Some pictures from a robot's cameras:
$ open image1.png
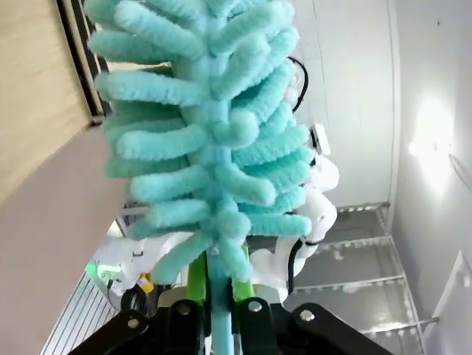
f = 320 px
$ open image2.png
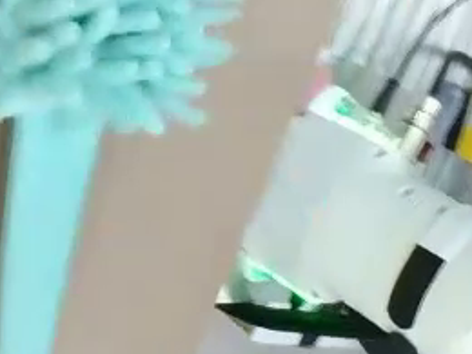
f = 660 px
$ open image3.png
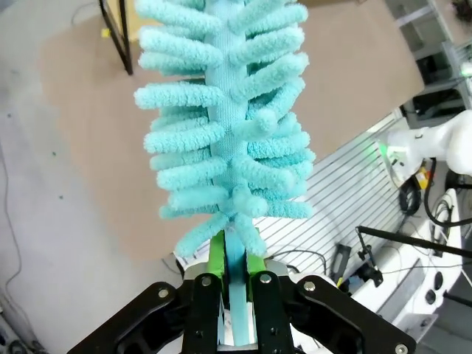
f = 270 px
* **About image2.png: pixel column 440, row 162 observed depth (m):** 0.75
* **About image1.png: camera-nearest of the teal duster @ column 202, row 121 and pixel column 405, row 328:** teal duster @ column 202, row 121
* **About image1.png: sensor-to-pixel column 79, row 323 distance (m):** 0.80
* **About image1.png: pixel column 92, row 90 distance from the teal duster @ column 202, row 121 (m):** 0.18
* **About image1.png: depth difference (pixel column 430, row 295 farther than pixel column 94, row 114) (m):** 2.55
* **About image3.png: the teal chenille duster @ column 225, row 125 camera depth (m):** 0.11
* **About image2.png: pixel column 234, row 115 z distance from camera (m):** 0.32
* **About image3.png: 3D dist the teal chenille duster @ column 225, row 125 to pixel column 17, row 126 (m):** 1.70
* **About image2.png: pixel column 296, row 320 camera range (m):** 0.57
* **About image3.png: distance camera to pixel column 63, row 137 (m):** 0.50
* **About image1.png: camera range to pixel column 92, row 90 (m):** 0.24
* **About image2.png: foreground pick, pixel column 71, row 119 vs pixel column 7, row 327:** pixel column 71, row 119
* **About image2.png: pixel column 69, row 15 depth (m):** 0.20
